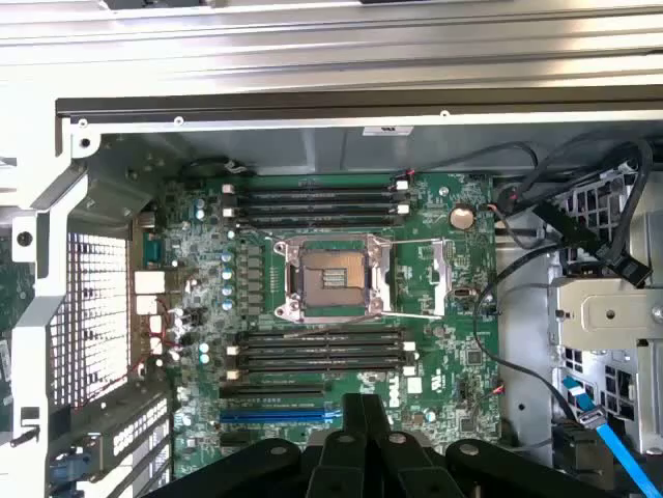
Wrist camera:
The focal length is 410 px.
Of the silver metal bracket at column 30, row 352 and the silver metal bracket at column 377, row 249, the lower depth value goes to the silver metal bracket at column 30, row 352.
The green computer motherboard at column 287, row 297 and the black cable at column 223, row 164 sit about 12cm from each other.
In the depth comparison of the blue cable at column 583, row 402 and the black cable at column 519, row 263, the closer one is the blue cable.
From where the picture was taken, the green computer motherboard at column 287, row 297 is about 35cm away.
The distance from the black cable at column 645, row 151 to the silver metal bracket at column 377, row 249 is 19cm.
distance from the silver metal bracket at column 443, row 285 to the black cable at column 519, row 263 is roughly 6cm
